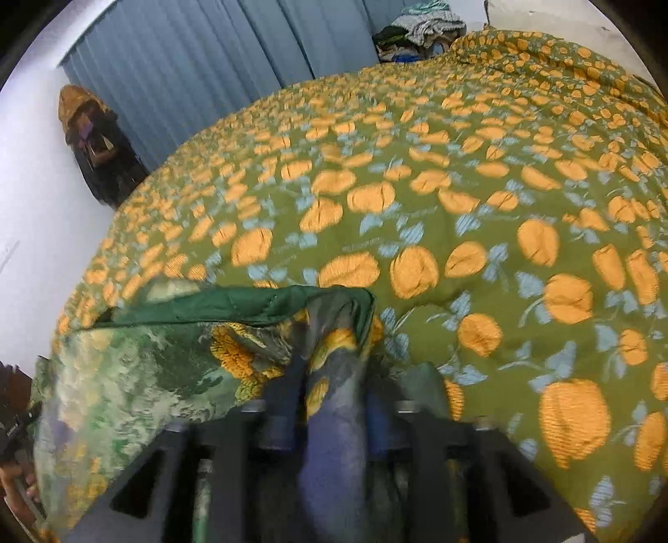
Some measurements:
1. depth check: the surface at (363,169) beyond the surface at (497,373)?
Yes
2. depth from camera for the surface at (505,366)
105 mm
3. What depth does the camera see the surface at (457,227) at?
168 mm
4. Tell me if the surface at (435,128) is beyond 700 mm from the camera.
No
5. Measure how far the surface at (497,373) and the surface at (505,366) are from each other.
6 mm
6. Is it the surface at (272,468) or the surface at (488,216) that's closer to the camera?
The surface at (272,468)
